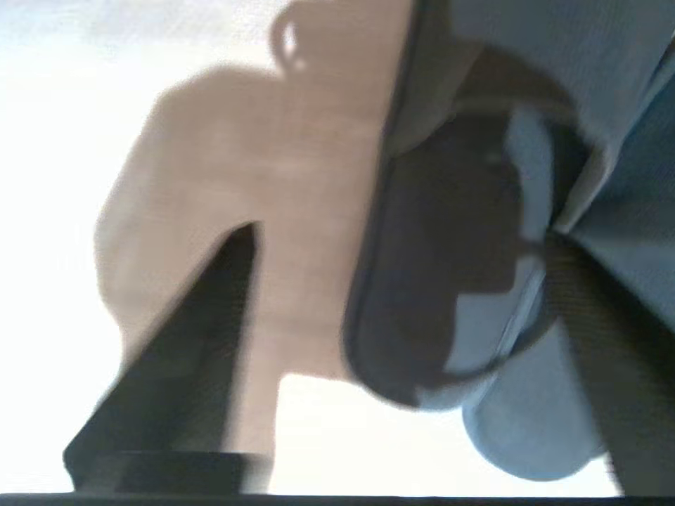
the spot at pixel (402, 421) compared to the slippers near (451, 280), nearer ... the slippers near (451, 280)
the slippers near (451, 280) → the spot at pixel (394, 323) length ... 0.035 meters
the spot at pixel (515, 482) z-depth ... 0.257 meters
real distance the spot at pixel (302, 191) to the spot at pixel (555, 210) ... 0.122 meters
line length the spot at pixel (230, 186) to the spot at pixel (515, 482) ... 0.230 meters
